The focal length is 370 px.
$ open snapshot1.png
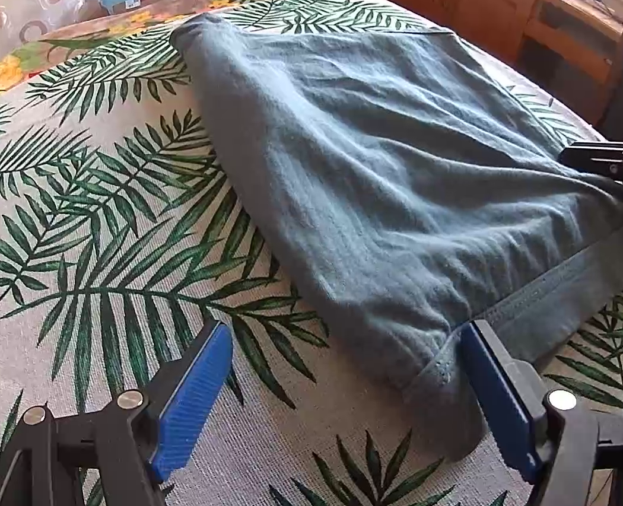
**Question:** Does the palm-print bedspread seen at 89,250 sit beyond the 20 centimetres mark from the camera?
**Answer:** no

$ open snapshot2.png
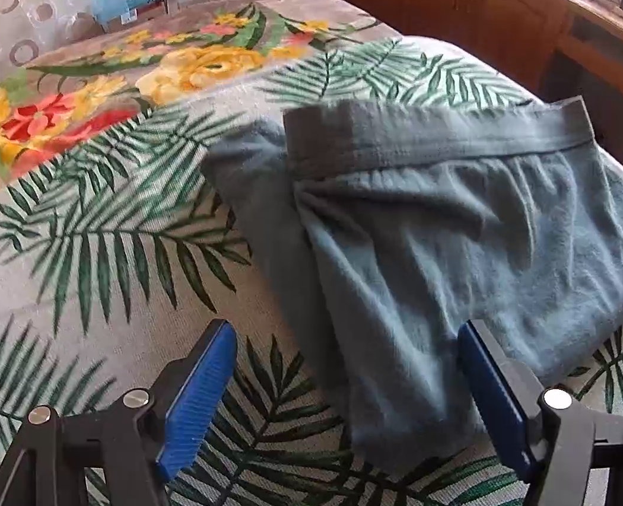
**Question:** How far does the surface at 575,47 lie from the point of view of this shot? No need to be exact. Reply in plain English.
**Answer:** The depth is 76 centimetres.

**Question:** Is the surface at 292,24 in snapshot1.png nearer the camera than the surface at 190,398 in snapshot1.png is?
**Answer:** no

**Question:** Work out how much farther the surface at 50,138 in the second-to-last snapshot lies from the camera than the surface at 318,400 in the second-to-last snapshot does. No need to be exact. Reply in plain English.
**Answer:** 8 centimetres, approximately.

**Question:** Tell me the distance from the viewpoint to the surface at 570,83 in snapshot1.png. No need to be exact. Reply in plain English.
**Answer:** It's 109 centimetres away.

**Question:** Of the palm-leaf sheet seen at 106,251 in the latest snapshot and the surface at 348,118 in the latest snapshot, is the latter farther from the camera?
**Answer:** no

